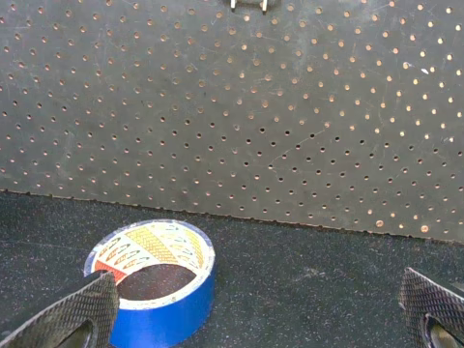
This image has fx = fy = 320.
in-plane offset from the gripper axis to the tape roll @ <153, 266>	left 10.0 cm, then down 13.6 cm
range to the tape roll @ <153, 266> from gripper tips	22.0 cm
